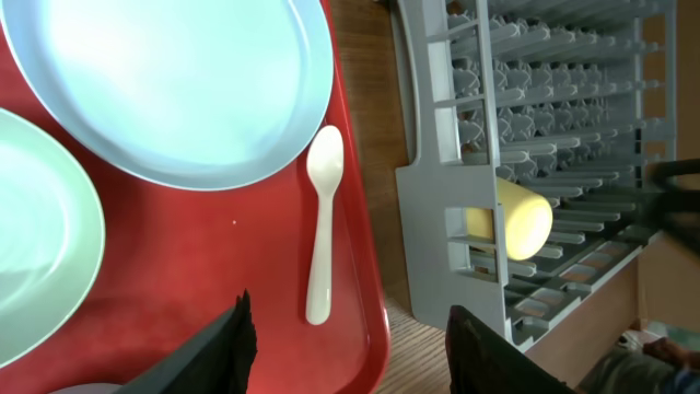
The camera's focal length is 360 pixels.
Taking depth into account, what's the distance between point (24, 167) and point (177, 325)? around 12.3 cm
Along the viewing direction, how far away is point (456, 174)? around 28.7 cm
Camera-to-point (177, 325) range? around 23.0 cm
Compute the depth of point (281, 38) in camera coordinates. around 25.6 cm
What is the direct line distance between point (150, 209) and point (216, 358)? around 17.8 cm
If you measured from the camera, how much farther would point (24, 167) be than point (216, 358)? around 11.1 cm
